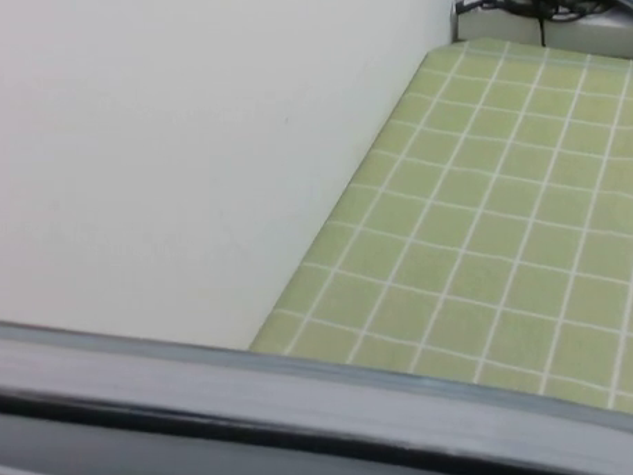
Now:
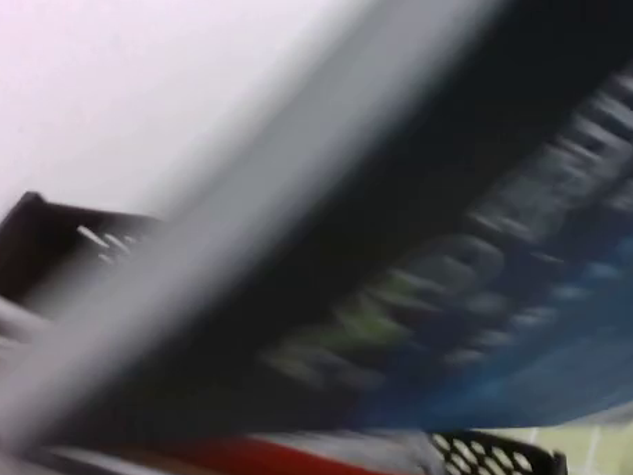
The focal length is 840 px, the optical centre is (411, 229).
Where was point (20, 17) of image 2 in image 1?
out of view
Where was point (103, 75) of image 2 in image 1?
out of view
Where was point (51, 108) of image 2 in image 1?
out of view
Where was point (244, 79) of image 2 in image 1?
[99, 171]
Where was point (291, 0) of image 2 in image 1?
[185, 73]
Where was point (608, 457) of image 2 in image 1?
out of view
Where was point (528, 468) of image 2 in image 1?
out of view
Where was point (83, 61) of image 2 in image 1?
out of view
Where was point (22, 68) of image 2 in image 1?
out of view
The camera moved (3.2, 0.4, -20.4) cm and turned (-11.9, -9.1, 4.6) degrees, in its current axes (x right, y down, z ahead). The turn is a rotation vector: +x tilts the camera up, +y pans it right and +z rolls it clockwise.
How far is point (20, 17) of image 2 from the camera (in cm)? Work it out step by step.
Match in image 1: out of view, so can't triangulate
Depth: about 51.6 cm
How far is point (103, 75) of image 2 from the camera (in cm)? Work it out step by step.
Match in image 1: out of view, so can't triangulate
Depth: about 55.3 cm
